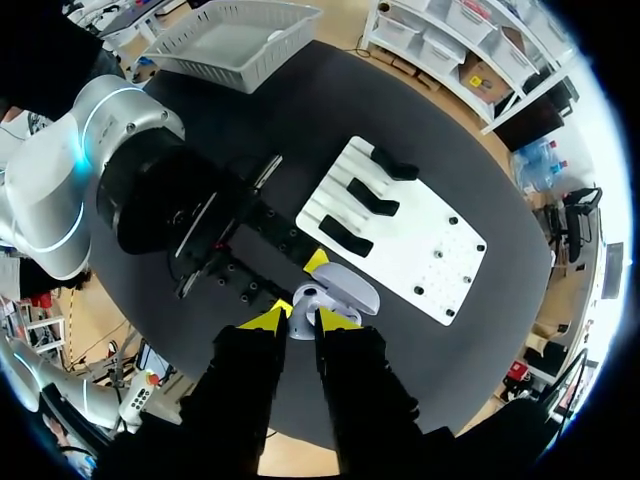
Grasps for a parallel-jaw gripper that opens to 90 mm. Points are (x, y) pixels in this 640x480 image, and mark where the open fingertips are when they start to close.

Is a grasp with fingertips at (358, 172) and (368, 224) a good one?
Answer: Yes

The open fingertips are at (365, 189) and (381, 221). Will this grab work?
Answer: No

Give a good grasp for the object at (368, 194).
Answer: [[360, 214], [376, 187]]

